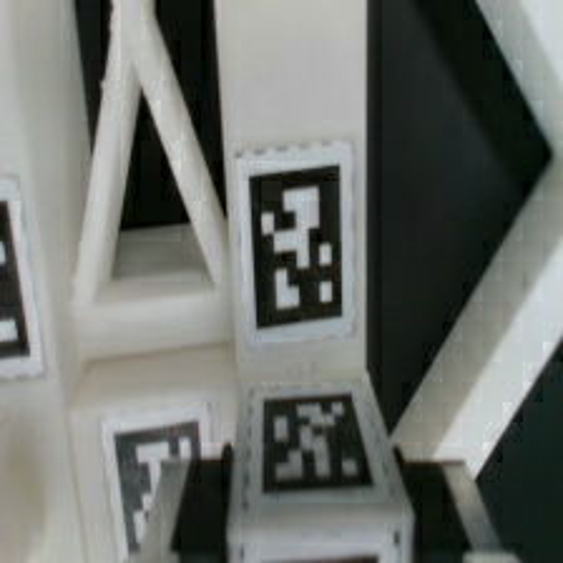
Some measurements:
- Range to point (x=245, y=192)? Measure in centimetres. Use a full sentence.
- In this image, the depth of point (x=245, y=192) is roughly 13.3 centimeters.
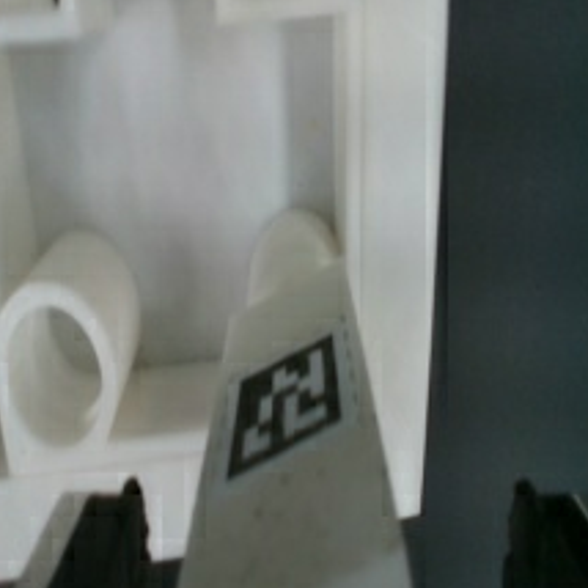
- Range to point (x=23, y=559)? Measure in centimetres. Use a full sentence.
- In this image, the depth of point (x=23, y=559) is roughly 13.4 centimeters.
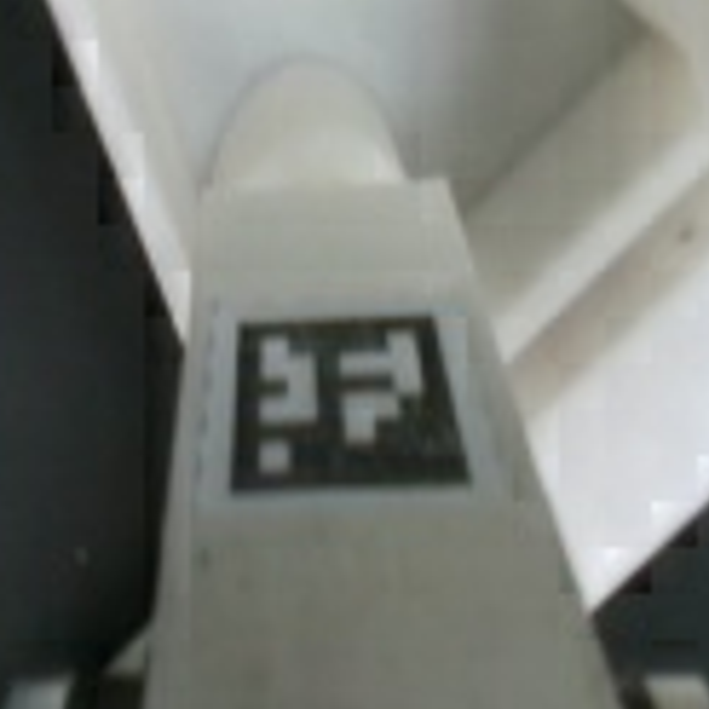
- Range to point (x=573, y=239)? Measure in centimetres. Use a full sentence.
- In this image, the depth of point (x=573, y=239) is roughly 12.9 centimeters.
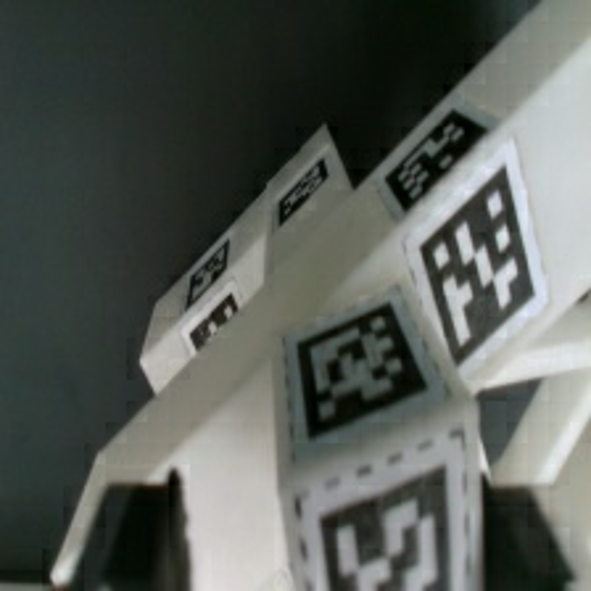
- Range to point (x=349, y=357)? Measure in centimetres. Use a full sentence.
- In this image, the depth of point (x=349, y=357) is roughly 7.8 centimeters.
